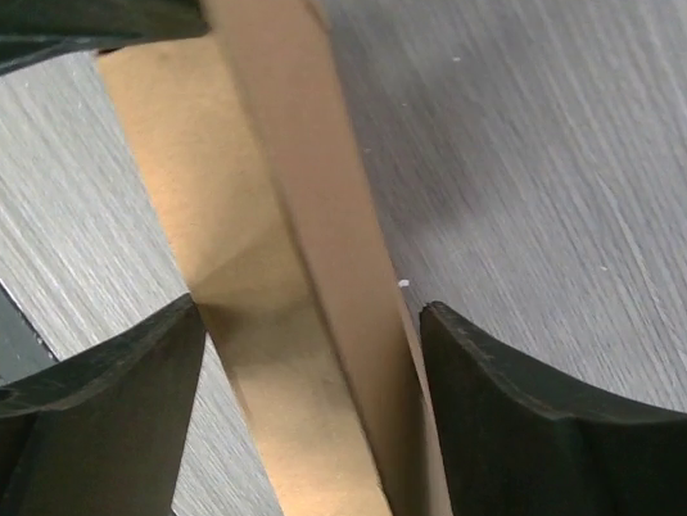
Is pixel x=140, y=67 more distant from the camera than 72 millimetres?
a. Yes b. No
a

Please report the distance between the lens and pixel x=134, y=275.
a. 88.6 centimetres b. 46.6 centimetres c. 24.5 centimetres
c

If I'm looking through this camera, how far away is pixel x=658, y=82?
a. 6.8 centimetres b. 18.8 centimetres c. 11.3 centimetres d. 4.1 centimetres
b

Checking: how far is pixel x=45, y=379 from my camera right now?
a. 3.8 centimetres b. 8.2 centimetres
b

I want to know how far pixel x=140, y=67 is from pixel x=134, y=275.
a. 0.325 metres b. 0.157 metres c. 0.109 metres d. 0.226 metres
b

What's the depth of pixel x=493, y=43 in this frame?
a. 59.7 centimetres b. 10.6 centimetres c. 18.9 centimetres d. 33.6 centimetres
c

